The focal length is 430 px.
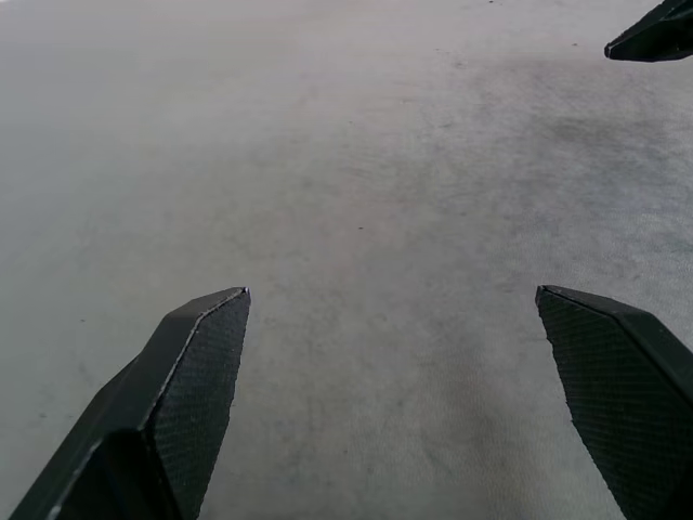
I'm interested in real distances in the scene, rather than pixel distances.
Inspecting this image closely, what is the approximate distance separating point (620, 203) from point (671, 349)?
0.138m

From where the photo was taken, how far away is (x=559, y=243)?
166 millimetres

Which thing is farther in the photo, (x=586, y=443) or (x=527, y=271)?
(x=527, y=271)

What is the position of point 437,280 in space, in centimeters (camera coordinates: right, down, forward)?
(3.4, 0.6, 15.7)

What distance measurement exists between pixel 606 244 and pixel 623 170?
0.180ft

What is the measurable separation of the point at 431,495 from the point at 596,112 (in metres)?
0.224

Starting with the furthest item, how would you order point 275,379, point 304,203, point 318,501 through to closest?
point 304,203 → point 275,379 → point 318,501

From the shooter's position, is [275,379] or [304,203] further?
[304,203]

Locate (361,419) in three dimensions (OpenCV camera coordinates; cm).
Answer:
(0.4, 4.5, 12.4)

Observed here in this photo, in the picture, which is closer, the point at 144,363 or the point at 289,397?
the point at 144,363

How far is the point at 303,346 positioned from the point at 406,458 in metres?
0.048

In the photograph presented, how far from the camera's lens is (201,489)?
0.071 m

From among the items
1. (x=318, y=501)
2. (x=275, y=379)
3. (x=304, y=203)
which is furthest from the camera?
(x=304, y=203)

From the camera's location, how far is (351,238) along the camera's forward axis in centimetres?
17.4

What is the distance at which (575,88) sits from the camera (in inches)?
9.99

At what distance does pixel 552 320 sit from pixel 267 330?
0.090m

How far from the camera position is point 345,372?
0.441 feet

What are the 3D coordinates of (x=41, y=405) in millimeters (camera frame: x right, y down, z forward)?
(-94, 44, 131)

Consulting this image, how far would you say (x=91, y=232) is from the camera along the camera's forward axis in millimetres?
187

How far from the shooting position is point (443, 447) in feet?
0.383

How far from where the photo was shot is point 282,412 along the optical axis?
0.126 metres

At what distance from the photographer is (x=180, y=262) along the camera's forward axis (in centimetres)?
17.2

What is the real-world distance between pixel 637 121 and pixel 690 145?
2.9 centimetres
